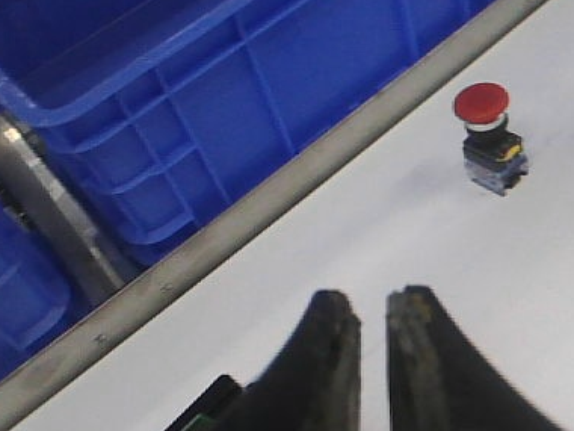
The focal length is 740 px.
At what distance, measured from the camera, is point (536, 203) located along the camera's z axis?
50.6 centimetres

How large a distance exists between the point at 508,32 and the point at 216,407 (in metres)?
0.41

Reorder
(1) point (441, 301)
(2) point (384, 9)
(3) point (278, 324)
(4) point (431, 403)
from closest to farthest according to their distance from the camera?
1. (4) point (431, 403)
2. (1) point (441, 301)
3. (3) point (278, 324)
4. (2) point (384, 9)

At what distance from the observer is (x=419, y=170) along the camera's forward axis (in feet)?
1.87

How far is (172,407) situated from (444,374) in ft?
1.45

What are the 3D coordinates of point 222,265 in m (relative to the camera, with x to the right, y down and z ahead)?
(-0.048, 0.037, 0.575)

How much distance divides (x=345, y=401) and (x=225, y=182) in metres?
0.48

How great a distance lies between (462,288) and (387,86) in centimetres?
18.9

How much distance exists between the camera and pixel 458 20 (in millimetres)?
615

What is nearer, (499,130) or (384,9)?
(499,130)

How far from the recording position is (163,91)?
1.544 ft

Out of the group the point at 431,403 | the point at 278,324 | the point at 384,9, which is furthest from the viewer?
the point at 384,9

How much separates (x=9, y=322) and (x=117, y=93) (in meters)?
0.17

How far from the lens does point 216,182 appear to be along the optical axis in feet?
1.79

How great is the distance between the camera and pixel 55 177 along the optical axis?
0.61 m

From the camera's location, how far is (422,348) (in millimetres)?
91

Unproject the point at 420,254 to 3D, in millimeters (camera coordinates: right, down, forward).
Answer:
(93, 28, 513)

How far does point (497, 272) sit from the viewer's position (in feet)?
1.57

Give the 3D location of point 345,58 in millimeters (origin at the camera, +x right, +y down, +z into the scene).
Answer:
(44, -119, 556)

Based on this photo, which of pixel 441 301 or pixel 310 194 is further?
pixel 310 194

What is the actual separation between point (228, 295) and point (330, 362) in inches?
18.34

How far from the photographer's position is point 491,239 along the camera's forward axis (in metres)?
0.50
